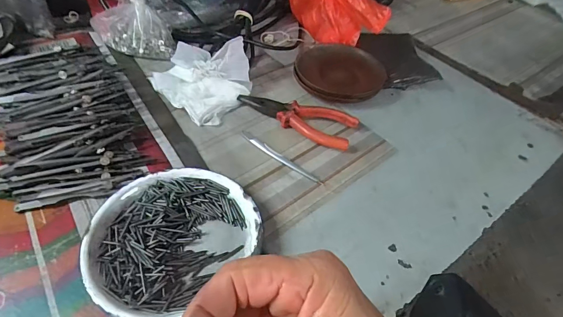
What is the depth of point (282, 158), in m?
0.354
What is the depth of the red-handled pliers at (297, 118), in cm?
39.5
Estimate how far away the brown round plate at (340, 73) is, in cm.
44.2
